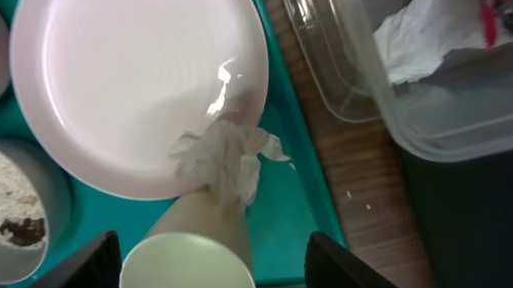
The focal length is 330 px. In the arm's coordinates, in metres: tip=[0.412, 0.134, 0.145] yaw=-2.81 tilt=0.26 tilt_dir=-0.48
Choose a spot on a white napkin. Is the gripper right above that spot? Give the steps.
White napkin: pixel (217, 155)
Going straight down, the gripper lands at: (246, 137)
Gap right in the picture ≈ -0.018 m
Gap up in the picture ≈ -0.014 m
Picture right, in the arm's axes = (cos(yaw), sin(yaw)) = (cos(-2.81), sin(-2.81)) = (-0.946, -0.326)
Picture up, in the arm's axes = (-sin(yaw), cos(yaw)) = (0.326, -0.946)
Move = gap right × picture right + gap up × picture up = -0.018 × (-0.946, -0.326) + (-0.014) × (0.326, -0.946) = (0.012, 0.019) m
Target = tip + move = (0.412, 0.134) + (0.012, 0.019) = (0.424, 0.153) m
Length of the move = √(0.012² + 0.019²) = 0.022 m
Lined up (within 0.02 m)? 0.022 ≥ 0.02, so no
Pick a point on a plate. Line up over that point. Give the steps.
Plate: pixel (140, 56)
Going straight down, the gripper lands at: (246, 137)
Gap right in the picture ≈ -0.080 m
Gap up in the picture ≈ 0.050 m
Picture right, in the arm's axes = (cos(yaw), sin(yaw)) = (cos(-2.81), sin(-2.81)) = (-0.946, -0.326)
Picture up, in the arm's axes = (-sin(yaw), cos(yaw)) = (0.326, -0.946)
Move = gap right × picture right + gap up × picture up = -0.080 × (-0.946, -0.326) + 0.050 × (0.326, -0.946) = (0.092, -0.021) m
Target = tip + move = (0.412, 0.134) + (0.092, -0.021) = (0.504, 0.113) m
Length of the move = √(0.092² + (-0.021)²) = 0.094 m
Lined up before the move (within 0.02 m)? 0.094 ≥ 0.02, so no
